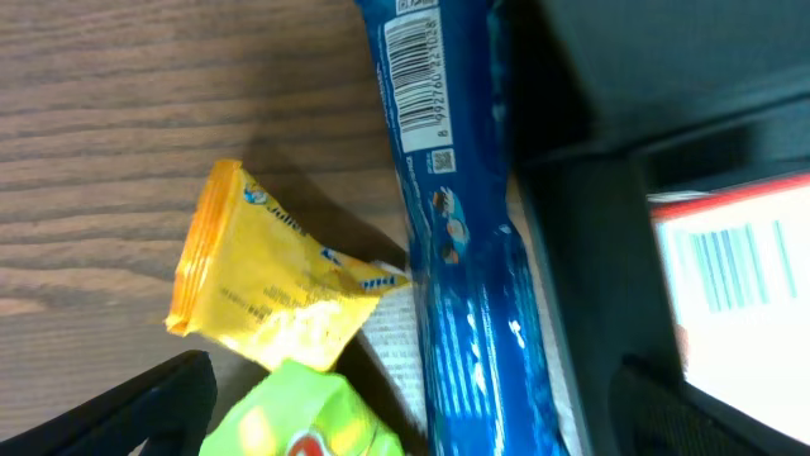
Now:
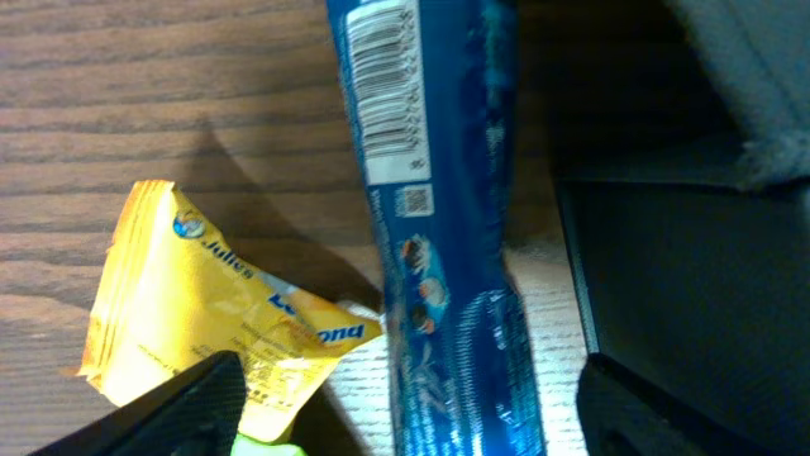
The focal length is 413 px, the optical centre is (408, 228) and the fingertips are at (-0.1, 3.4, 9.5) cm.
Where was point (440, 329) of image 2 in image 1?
[462, 260]
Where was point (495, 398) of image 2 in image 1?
[507, 313]
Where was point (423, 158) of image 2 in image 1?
[446, 130]
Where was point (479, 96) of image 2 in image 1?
[486, 81]
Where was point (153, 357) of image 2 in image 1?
[232, 299]
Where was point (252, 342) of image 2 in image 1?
[311, 285]
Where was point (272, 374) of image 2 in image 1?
[326, 311]
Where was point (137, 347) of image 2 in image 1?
[218, 292]
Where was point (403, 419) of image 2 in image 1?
[433, 338]
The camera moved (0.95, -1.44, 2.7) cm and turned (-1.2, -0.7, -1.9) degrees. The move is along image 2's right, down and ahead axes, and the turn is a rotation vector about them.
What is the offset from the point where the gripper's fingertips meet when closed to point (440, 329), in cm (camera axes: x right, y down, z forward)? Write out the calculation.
In image 1: (462, 260)
Lens distortion: small
With the camera's turn undone = (462, 260) rotated by (1.2, 0.7, 1.9) degrees = (466, 253)
Shift in y = 253 - 329 = -76 px
Pixels from centre = 253 - 228 = 25 px
Depth = (focal length × move down - pixels from centre × move ahead) / shift = (413 × (-1.44) - 25 × 2.7) / (-76) = (-594.72 - 67.5) / (-76) = -662.22 / (-76) = 8.7 cm
Right of the camera = (x - centre x) × depth / focal length = (440 - 408) × 8.7 / 413 = 0.7 cm
Down from the camera = (y - centre y) × depth / focal length = (329 - 228) × 8.7 / 413 = 2.1 cm
From the fingertips = (right, down, depth) - fingertips = (0.7, 2.1, 8.7) - (-0.1, 3.4, 9.5) = (0.8, -1.3, -0.8) cm
Between the fingers? maybe
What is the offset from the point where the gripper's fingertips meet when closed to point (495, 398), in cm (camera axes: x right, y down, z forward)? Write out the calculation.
In image 1: (507, 313)
Lens distortion: small
With the camera's turn undone = (507, 313) rotated by (1.2, 0.7, 1.9) degrees = (509, 308)
Shift in y = 308 - 398 = -90 px
Pixels from centre = 308 - 228 = 80 px
Depth = (focal length × move down - pixels from centre × move ahead) / shift = (413 × (-1.44) - 80 × 2.7) / (-90) = (-594.72 - 216) / (-90) = -810.72 / (-90) = 9.0 cm
Right of the camera = (x - centre x) × depth / focal length = (495 - 408) × 9.0 / 413 = 1.9 cm
Down from the camera = (y - centre y) × depth / focal length = (398 - 228) × 9.0 / 413 = 3.7 cm
From the fingertips = (right, down, depth) - fingertips = (1.9, 3.7, 9.0) - (-0.1, 3.4, 9.5) = (2.0, 0.3, -0.5) cm
Between the fingers? maybe
